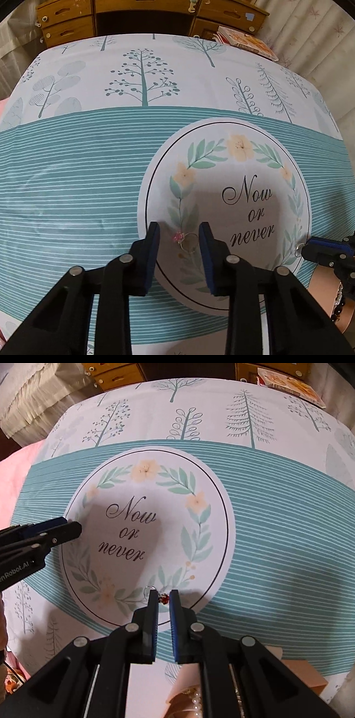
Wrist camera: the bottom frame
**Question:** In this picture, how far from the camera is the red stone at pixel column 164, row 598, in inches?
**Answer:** 5.4 inches

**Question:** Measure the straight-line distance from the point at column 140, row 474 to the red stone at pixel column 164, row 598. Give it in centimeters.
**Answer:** 13.0 centimeters

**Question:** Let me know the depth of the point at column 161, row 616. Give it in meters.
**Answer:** 0.138 meters

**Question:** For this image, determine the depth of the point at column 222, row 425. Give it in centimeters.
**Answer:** 16.3 centimeters

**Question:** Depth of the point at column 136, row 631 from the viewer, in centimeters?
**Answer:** 7.2 centimeters

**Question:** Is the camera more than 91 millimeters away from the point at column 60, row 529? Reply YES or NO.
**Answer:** YES

